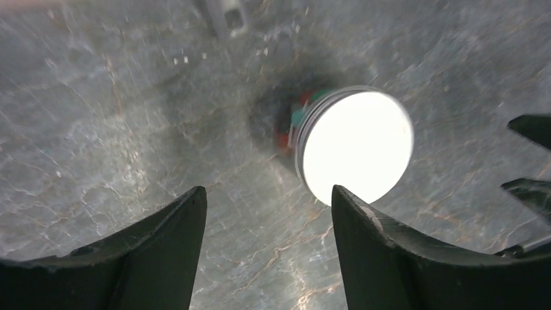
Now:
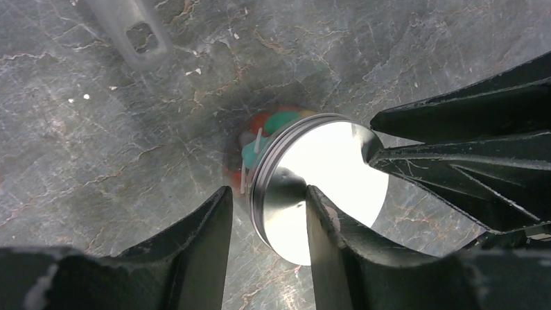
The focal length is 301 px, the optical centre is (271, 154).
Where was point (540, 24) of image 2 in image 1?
out of view
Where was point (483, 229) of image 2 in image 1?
[511, 242]
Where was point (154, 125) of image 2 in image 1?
[228, 89]
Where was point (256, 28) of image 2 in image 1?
[312, 25]
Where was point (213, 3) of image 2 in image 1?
[283, 3]
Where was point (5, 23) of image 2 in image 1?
[147, 4]
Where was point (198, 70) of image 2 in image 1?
[266, 51]
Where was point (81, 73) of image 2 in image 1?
[186, 44]
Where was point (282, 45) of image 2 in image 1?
[331, 40]
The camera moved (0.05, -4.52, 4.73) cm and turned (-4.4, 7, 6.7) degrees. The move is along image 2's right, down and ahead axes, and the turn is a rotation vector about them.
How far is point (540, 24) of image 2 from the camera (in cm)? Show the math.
In image 1: out of view, so can't triangulate
Depth by eye: about 31.1 cm
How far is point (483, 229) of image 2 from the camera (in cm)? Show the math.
In image 1: (511, 242)
Lens distortion: small
Corrected for the turn = (511, 242) rotated by (4.4, -7, -6.7) degrees = (459, 188)
Parallax in y = 188 - 229 = -41 px
Pixels from centre = 188 - 154 = 34 px
Depth = (focal length * move down - pixels from centre * move ahead) / parallax = (301 * (-4.52) - 34 * 4.73) / (-41) = (-1360.52 - 160.82) / (-41) = -1521.34 / (-41) = 37.1 cm
